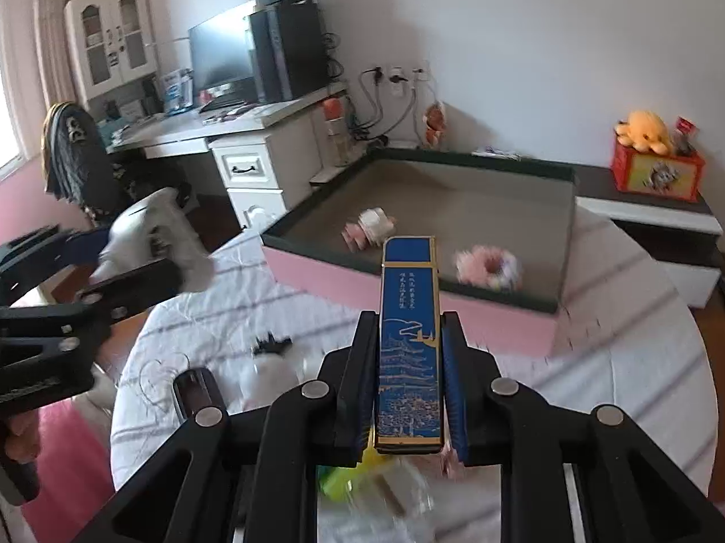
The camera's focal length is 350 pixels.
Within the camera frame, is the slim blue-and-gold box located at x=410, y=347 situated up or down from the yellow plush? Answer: down
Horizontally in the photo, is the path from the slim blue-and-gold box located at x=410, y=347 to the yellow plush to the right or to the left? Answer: right
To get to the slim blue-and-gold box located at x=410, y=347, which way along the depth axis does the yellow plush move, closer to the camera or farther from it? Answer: closer
